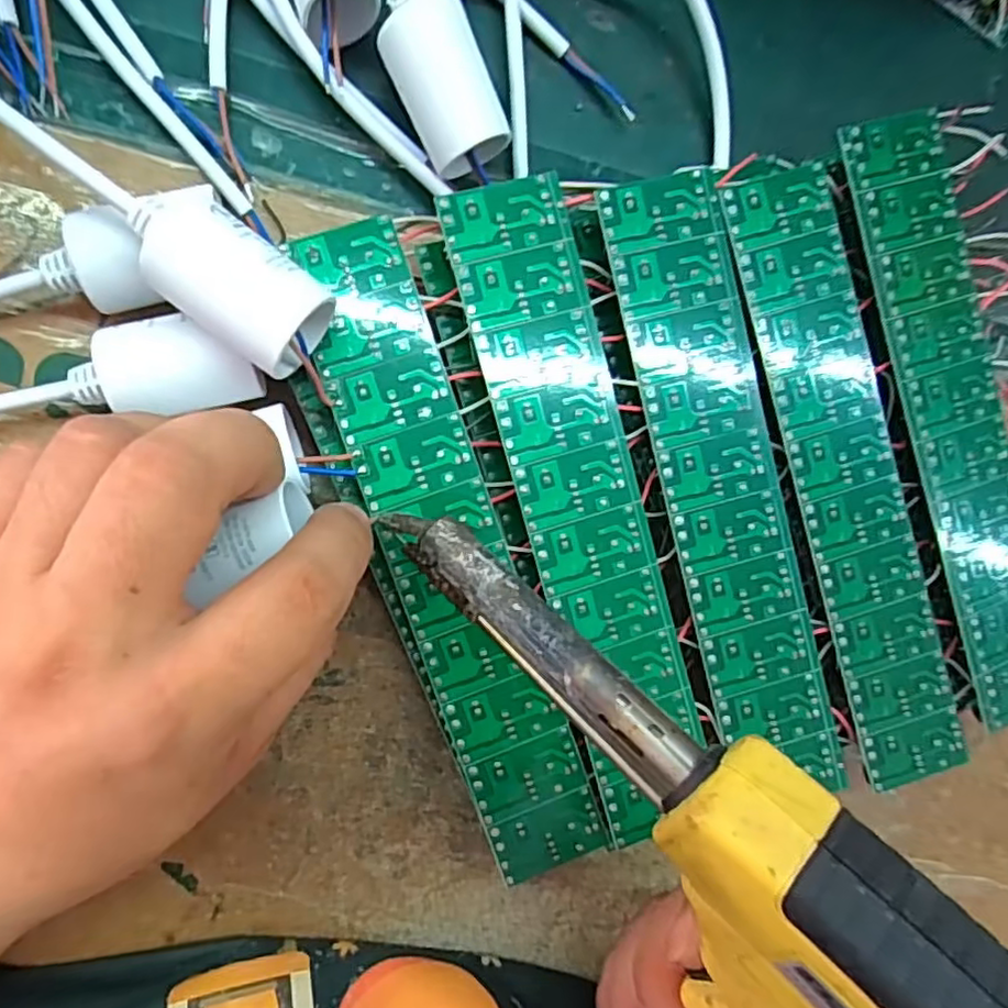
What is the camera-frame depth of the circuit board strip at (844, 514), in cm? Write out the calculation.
Edges: (768, 172), (919, 777)
Real size across the view ≈ 20.3 cm
Size in pixels = sqrt((919 - 768)^2 + (777 - 172)^2) = 624 px
Focal length ≈ 680 px
Distance = focal length * real size / size in pixels = 680 * 20.3 / 624 = 22.1 cm
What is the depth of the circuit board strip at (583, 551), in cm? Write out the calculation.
Edges: (464, 192), (646, 834)
Real size across the view ≈ 20.6 cm
Size in pixels = sqrt((646 - 464)^2 + (834 - 192)^2) = 667 px
Distance = focal length * real size / size in pixels = 680 * 20.6 / 667 = 21.0 cm
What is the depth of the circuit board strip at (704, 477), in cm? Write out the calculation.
Edges: (673, 177), (815, 778)
Real size across the view ≈ 19.5 cm
Size in pixels = sqrt((815 - 673)^2 + (778 - 177)^2) = 618 px
Distance = focal length * real size / size in pixels = 680 * 19.5 / 618 = 21.5 cm
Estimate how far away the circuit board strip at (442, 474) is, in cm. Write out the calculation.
Edges: (320, 234), (542, 872)
Real size across the view ≈ 20.2 cm
Size in pixels = sqrt((542 - 320)^2 + (872 - 234)^2) = 676 px
Distance = focal length * real size / size in pixels = 680 * 20.2 / 676 = 20.3 cm
